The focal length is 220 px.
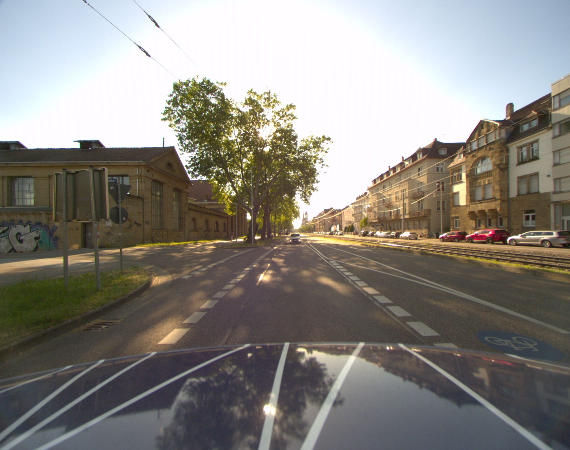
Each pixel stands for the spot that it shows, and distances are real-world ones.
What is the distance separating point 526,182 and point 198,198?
180 feet

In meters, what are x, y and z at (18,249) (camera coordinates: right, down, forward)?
(-20.63, 1.92, 17.29)

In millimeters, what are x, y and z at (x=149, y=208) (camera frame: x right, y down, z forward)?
(-13445, -1624, 22172)

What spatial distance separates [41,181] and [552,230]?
5074cm

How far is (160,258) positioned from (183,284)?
6187 mm

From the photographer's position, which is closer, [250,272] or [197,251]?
[250,272]

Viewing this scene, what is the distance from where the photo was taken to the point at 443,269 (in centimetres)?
811

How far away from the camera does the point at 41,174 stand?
21.6m

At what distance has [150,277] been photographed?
24.2 feet

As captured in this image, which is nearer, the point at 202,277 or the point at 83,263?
the point at 202,277

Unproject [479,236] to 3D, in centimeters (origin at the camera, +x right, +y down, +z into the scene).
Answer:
(2266, 139, 2552)

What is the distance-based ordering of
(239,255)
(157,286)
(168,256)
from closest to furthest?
(157,286) < (168,256) < (239,255)

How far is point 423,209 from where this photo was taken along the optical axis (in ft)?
140

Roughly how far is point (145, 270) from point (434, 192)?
48725mm

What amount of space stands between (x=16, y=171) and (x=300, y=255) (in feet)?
94.1

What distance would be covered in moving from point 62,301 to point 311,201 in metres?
35.0

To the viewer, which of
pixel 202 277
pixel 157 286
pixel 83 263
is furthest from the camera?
pixel 83 263

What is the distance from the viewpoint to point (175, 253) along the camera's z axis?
1465 centimetres

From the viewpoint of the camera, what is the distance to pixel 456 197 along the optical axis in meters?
35.5

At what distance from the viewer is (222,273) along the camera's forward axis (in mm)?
8636

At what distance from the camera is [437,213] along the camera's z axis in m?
42.4

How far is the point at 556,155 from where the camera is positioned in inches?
867
